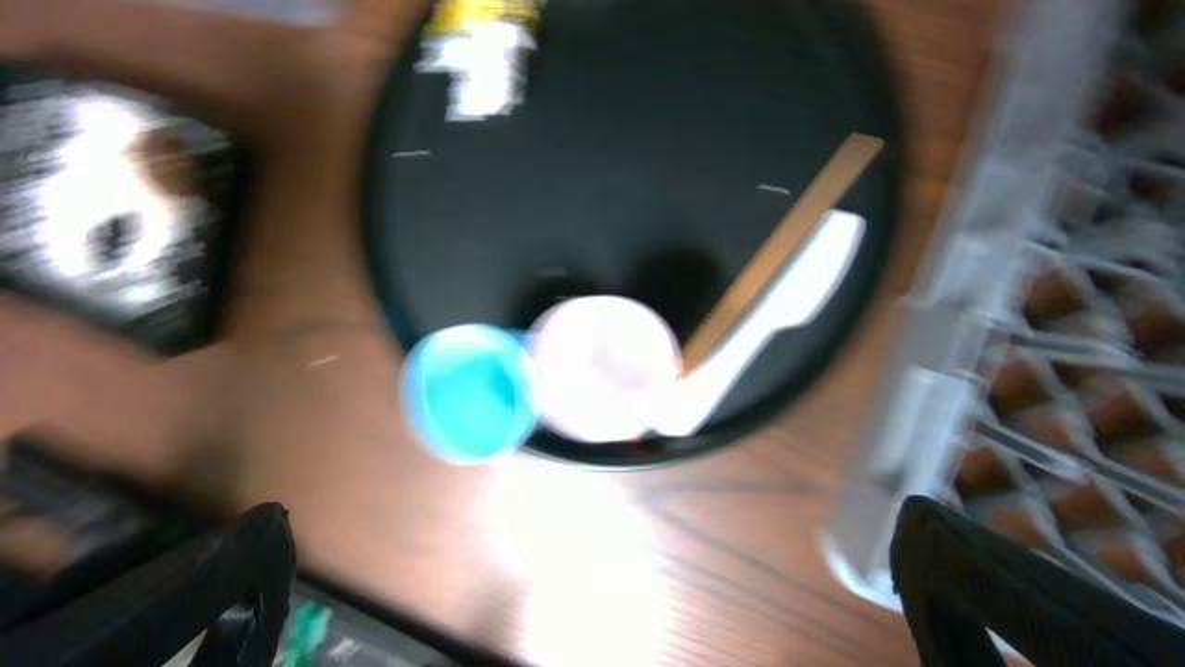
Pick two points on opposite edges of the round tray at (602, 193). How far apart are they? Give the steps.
Real span ≈ 35.1 cm
Edge pixels: (363, 233), (893, 233)
Span in the image = 893 - 363 = 530 px
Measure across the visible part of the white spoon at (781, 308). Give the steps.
Real span ≈ 17.6 cm
Edge pixels: (669, 434), (862, 219)
Span in the image = sqrt((862 - 669)^2 + (434 - 219)^2) = 289 px
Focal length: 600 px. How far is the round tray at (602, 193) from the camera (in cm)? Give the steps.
Depth = focal length * real span / span in the image = 600 * 35.1 / 530 = 39.7 cm
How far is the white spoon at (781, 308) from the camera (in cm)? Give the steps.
Depth = focal length * real span / span in the image = 600 * 17.6 / 289 = 36.5 cm
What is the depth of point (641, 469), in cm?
39.1
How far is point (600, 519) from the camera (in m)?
0.412
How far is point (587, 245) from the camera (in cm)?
40.2
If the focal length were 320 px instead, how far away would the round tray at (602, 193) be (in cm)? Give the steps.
Depth = focal length * real span / span in the image = 320 * 35.1 / 530 = 21.2 cm
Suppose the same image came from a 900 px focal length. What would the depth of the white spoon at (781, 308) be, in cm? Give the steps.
Depth = focal length * real span / span in the image = 900 * 17.6 / 289 = 54.8 cm
